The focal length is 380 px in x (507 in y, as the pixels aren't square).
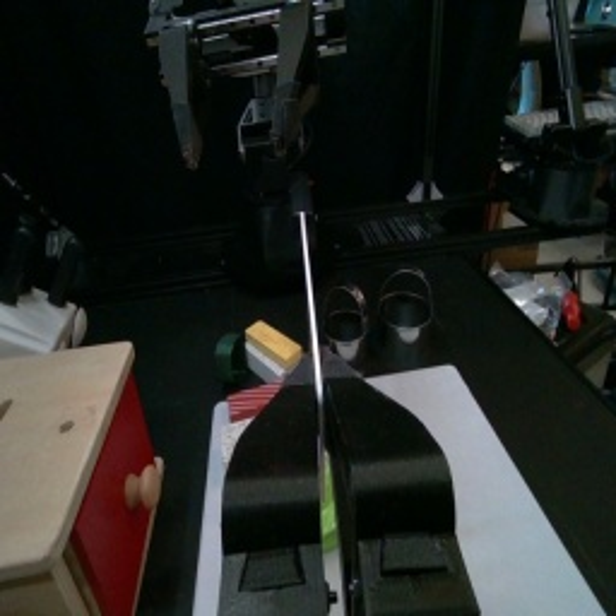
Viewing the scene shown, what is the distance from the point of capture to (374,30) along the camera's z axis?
0.709 meters

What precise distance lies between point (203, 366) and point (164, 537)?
0.652ft

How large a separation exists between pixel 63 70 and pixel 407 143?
0.666 metres

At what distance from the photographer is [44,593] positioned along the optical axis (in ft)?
0.654

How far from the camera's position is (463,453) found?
0.372 metres

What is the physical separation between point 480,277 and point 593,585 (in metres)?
0.408

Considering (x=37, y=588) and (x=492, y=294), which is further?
(x=492, y=294)

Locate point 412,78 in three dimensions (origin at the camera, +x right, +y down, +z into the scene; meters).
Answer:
(0.204, -0.347, 0.744)

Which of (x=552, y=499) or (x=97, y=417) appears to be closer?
(x=97, y=417)

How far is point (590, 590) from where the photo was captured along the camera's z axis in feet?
0.905

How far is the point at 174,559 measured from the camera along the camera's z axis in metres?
0.315

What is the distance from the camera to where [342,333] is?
1.685 feet

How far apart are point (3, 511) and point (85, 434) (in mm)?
50

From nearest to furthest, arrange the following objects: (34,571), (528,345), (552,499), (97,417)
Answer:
(34,571), (97,417), (552,499), (528,345)

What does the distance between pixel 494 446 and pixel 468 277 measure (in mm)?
303

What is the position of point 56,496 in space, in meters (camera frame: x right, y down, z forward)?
(-0.145, 0.080, 0.214)

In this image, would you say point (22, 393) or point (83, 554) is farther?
point (22, 393)

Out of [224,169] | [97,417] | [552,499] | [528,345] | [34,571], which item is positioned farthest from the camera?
[224,169]

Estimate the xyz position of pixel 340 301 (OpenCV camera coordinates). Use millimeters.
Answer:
(47, -11, 582)

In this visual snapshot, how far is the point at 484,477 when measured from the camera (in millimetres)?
350

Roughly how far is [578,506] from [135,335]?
0.561 m

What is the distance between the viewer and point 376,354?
0.498m

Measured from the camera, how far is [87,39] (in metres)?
0.660
